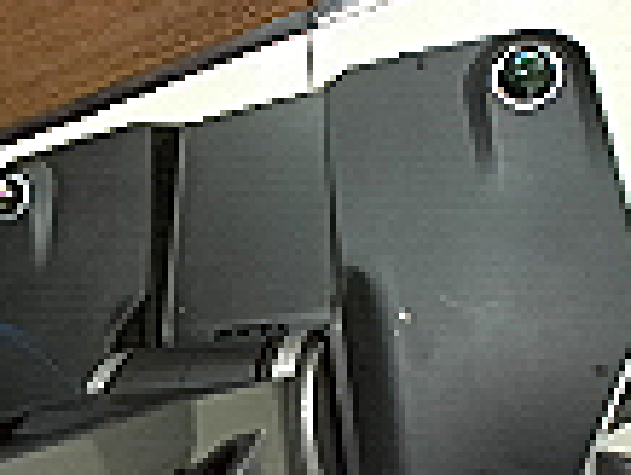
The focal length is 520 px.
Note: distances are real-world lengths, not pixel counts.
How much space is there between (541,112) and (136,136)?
0.395m

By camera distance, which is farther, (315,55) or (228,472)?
(315,55)

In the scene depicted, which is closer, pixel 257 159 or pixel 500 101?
pixel 500 101

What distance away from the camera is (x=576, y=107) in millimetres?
397

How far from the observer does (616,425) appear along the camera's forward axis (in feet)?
1.207

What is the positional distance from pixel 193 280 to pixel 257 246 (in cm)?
7.5

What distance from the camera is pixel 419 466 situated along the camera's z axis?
0.389 m

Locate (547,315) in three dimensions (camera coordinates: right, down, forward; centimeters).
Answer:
(17.3, 5.8, 38.1)

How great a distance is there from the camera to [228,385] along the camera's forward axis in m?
0.328

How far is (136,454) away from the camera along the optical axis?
0.209m

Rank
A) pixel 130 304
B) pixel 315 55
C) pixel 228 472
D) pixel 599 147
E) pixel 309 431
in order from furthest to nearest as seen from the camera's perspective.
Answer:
pixel 315 55 → pixel 130 304 → pixel 599 147 → pixel 309 431 → pixel 228 472

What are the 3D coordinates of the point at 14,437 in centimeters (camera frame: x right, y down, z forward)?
(-13.6, 9.1, 24.7)

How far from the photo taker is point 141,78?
0.924 meters

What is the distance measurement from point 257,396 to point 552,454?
22.4 cm

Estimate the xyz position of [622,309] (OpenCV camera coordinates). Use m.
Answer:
(0.220, 0.052, 0.363)

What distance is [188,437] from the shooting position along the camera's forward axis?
23.9 cm

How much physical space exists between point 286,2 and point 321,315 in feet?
1.813

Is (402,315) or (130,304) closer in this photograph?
(402,315)

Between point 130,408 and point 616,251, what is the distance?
0.337 m

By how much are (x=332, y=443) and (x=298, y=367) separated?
0.069 m

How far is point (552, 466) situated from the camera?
36.8cm

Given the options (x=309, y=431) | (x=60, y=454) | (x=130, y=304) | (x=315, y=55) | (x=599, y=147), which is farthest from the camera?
(x=315, y=55)

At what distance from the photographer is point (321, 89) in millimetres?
506
